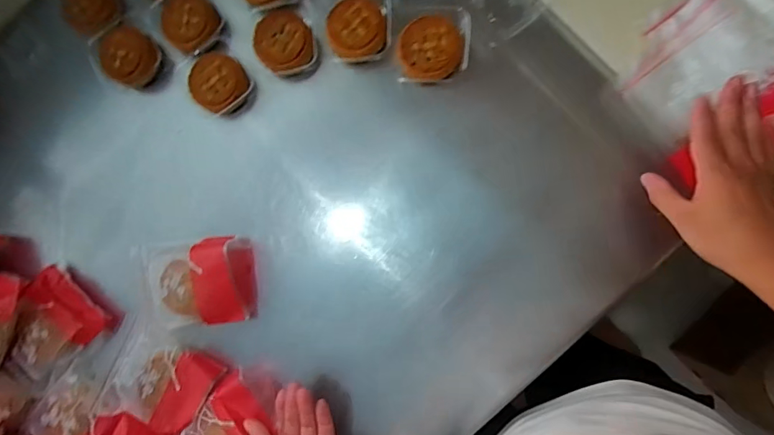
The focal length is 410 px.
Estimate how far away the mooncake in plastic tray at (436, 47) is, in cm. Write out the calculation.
Endpoints: (396, 47), (468, 47)
Real span ≈ 7.9 cm
Span in pixels = 468 - 396 = 72 px
Distance from the camera = focal length × real span / span in pixels = 410 × 7.9 / 72 = 45.0 cm
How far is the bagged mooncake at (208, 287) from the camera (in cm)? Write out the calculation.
Endpoints: (147, 282), (257, 282)
Real span ≈ 12.3 cm
Span in pixels = 257 - 147 = 110 px
Distance from the camera = focal length × real span / span in pixels = 410 × 12.3 / 110 = 45.8 cm
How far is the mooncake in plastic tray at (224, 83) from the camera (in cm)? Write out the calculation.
Endpoints: (196, 60), (241, 106)
Real span ≈ 7.5 cm
Span in pixels = √((241 - 196)² + (106 - 60)²) = 64 px
Distance from the camera = focal length × real span / span in pixels = 410 × 7.5 / 64 = 48.0 cm
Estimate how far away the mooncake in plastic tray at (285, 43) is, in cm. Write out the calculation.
Endpoints: (285, 9), (285, 76)
Real span ≈ 7.8 cm
Span in pixels = 76 - 9 = 67 px
Distance from the camera = focal length × real span / span in pixels = 410 × 7.8 / 67 = 47.7 cm
